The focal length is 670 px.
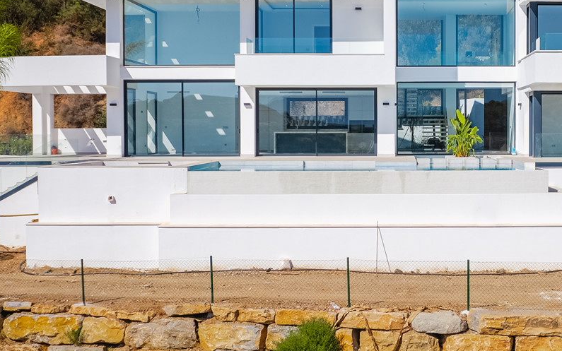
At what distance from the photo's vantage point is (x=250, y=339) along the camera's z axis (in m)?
10.8

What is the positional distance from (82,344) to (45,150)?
13.4 metres

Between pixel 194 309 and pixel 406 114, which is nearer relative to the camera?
pixel 194 309

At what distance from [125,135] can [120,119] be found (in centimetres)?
55

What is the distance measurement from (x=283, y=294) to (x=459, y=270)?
13.8ft

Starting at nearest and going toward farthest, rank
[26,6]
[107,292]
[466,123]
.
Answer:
[107,292]
[466,123]
[26,6]

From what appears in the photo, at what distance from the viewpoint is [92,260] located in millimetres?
16205

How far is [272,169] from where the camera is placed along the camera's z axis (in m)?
15.2

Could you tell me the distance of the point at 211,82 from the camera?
2303 centimetres

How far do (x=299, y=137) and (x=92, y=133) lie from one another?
7398 mm

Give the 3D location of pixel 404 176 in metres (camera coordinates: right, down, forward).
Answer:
(2.78, 0.02, 14.72)

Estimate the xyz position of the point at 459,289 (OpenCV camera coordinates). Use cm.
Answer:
(323, 208, 1180)

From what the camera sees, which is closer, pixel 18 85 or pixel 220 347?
pixel 220 347

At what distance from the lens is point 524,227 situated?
1371 cm

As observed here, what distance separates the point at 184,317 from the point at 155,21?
47.4ft

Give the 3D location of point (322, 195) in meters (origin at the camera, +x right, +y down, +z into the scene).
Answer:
(0.98, 0.43, 14.98)

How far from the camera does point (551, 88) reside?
19436mm

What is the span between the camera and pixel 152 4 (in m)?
23.4

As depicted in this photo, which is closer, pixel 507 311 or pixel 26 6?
pixel 507 311

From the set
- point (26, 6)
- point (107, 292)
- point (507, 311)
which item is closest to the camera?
point (507, 311)

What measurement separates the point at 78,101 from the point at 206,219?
22.8 m

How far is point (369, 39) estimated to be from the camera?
21.8 meters

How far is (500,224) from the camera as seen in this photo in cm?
1401
